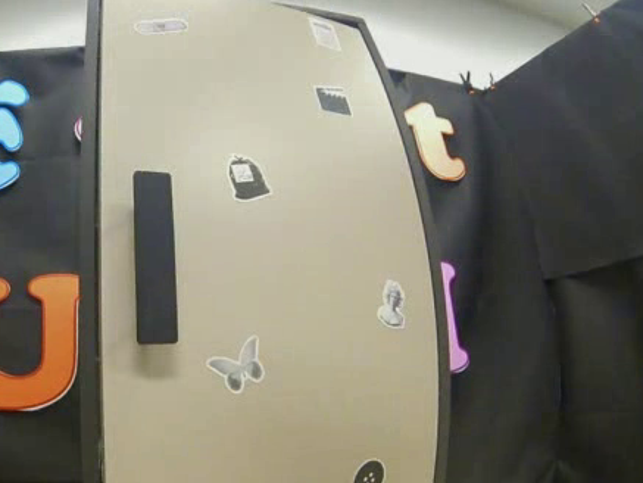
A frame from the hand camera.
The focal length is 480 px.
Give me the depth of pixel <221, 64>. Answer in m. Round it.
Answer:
Roughly 0.45 metres.
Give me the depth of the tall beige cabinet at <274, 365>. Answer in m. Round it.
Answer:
Roughly 0.37 metres.
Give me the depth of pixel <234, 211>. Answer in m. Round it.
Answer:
Roughly 0.40 metres.
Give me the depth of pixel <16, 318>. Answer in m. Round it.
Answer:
Roughly 0.71 metres.
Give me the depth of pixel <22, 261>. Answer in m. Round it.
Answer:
Roughly 0.76 metres.
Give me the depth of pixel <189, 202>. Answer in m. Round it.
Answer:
Roughly 0.38 metres.
